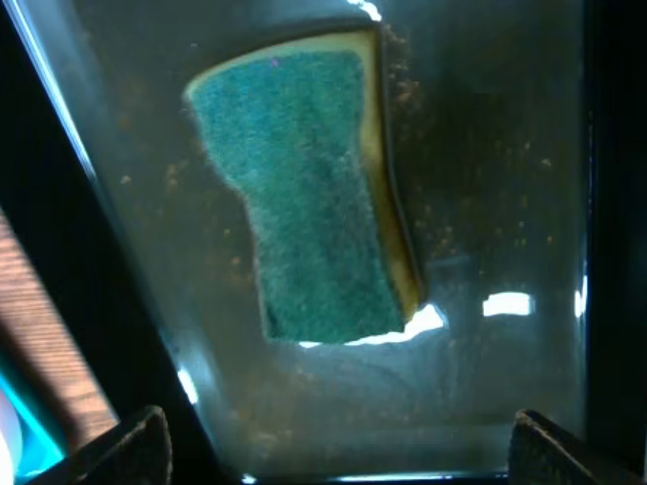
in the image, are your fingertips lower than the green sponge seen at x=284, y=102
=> Yes.
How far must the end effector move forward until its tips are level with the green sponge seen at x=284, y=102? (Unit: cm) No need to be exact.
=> 6 cm.
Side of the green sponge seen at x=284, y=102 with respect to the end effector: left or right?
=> Left.
